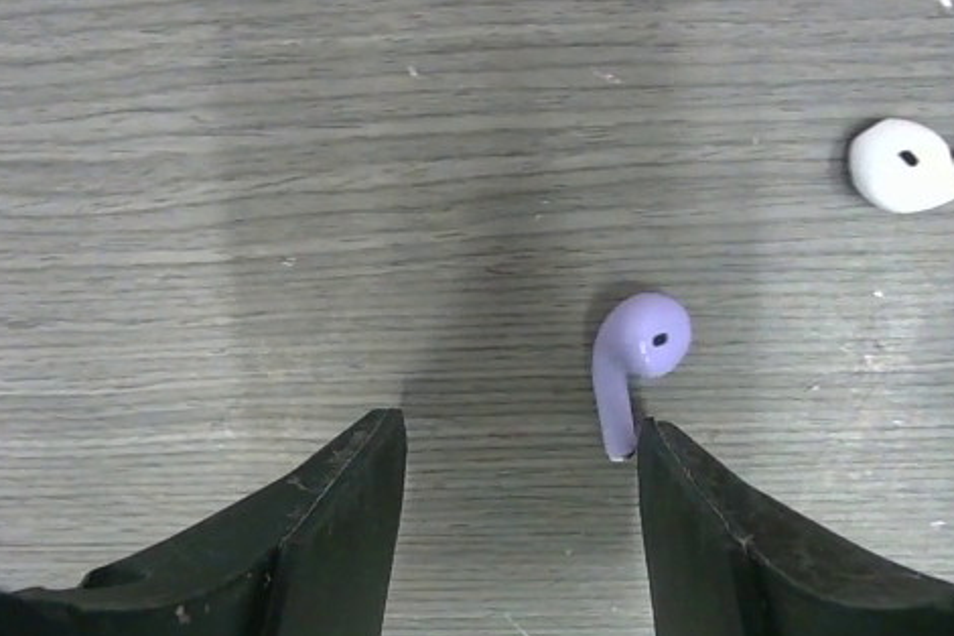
* **the pale lavender earbud horizontal side vs hand:** right
* **the pale lavender earbud approach depth from the jaw tips:** 0.010 m
